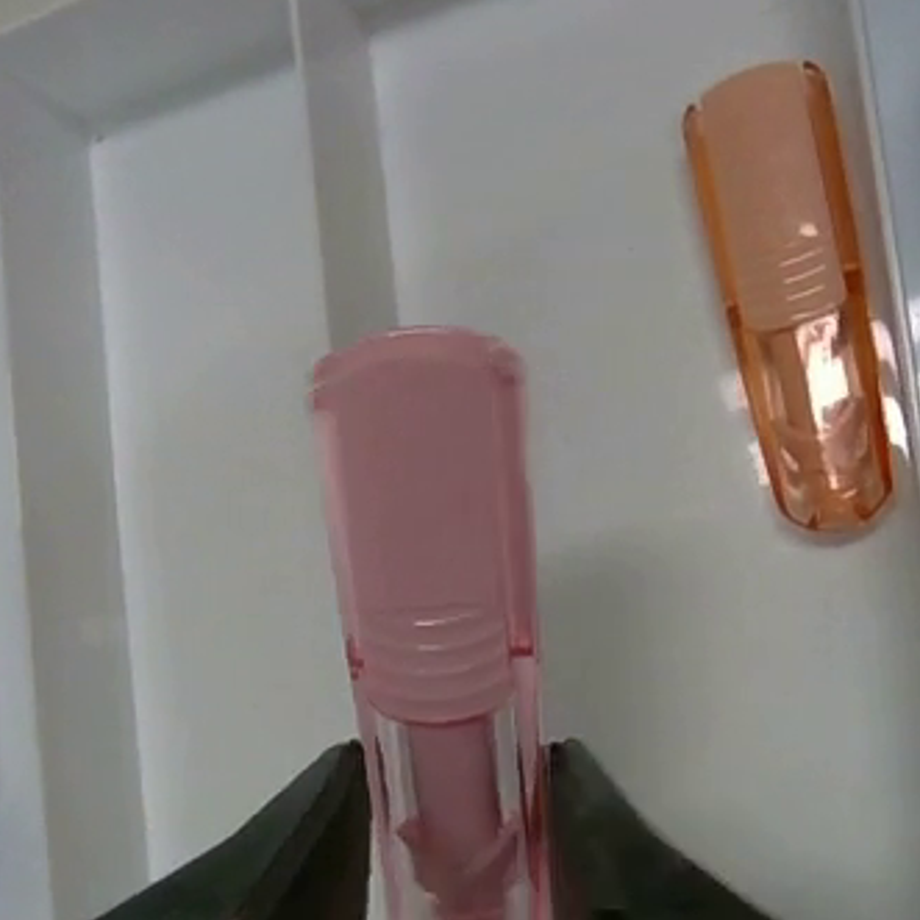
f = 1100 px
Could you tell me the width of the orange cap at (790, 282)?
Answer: approximately 2.4 centimeters
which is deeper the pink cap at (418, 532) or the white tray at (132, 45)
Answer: the white tray
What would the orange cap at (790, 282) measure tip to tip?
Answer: approximately 8.7 centimeters
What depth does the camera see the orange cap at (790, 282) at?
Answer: approximately 19.6 centimeters
